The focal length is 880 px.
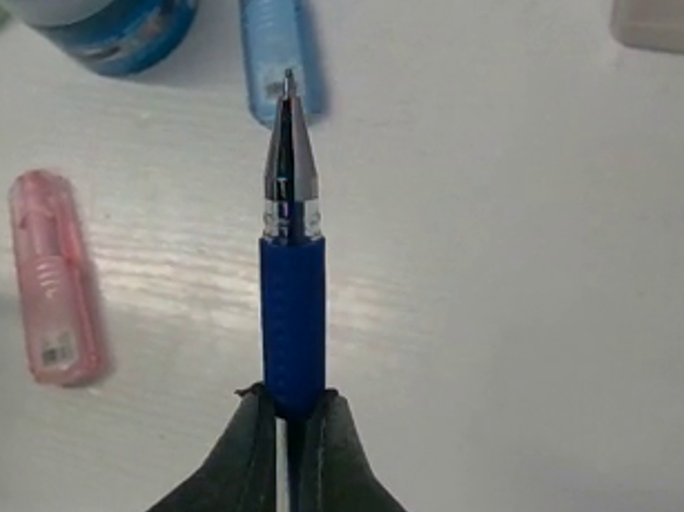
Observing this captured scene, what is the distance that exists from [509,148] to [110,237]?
0.156 m

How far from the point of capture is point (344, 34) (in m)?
0.338

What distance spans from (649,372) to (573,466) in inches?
1.63

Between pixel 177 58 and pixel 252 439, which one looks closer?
pixel 252 439

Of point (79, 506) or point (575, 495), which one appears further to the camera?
point (79, 506)

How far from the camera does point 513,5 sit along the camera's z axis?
0.328 meters

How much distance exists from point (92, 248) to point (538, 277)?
0.171 m

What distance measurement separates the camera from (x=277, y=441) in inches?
4.58

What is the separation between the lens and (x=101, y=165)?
1.143 ft

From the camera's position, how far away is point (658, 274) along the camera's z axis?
0.998ft

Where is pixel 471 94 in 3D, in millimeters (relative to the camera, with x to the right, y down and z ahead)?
(47, -59, 326)

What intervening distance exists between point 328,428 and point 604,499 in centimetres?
20.6

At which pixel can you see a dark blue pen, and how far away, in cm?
(292, 277), 13.7 cm

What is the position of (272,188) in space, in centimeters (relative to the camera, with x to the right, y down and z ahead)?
(-1.1, -1.0, 13.5)

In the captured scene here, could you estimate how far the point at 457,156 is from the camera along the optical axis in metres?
0.323

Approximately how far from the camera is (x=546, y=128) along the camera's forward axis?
31.9 centimetres

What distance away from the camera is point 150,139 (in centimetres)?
34.6
